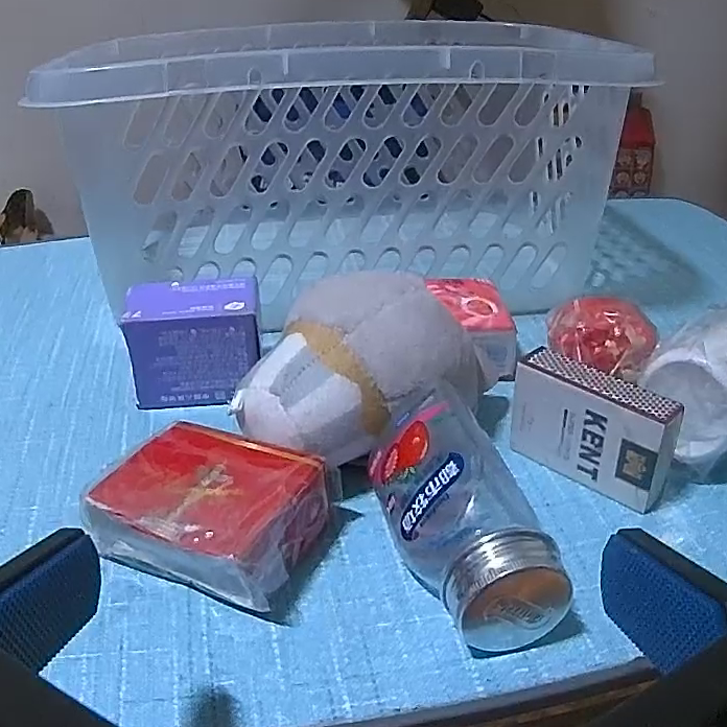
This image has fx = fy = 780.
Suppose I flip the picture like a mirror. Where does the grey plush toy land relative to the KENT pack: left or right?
right
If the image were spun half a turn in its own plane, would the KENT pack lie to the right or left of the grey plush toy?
left
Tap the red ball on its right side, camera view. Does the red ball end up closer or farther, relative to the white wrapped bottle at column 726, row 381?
farther
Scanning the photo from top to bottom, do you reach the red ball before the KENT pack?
yes
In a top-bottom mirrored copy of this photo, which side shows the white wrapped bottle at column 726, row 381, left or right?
right
